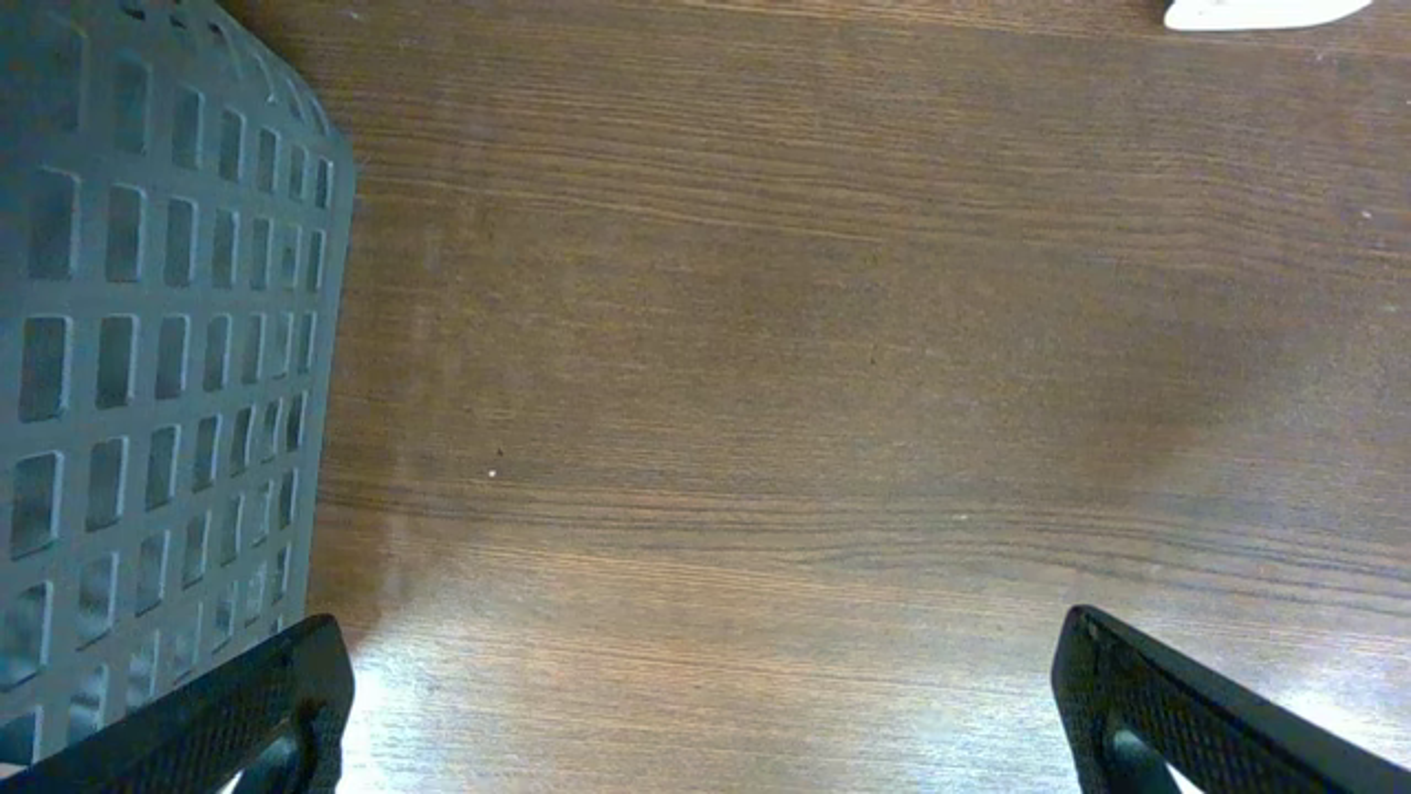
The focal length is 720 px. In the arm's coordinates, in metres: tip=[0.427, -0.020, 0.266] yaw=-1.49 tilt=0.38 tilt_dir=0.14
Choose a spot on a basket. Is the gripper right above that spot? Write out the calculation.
Basket: at (155, 331)
Spot straight below the gripper: (720, 422)
Gap right in the picture ≈ -0.179 m
Gap up in the picture ≈ 0.043 m
Picture right, in the arm's axes = (cos(yaw), sin(yaw)) = (cos(-1.49), sin(-1.49)) = (0.081, -0.997)
Picture up, in the arm's axes = (-sin(yaw), cos(yaw)) = (0.997, 0.081)
Move = gap right * picture right + gap up * picture up = -0.179 * (0.081, -0.997) + 0.043 * (0.997, 0.081) = (0.028, 0.182) m
New position = tip + move = (0.427, -0.020) + (0.028, 0.182) = (0.455, 0.162) m
Distance to move = sqrt(0.028^2 + 0.182^2) = 0.184 m
Lined up (within 0.02 m)? 0.184 >= 0.02, so no
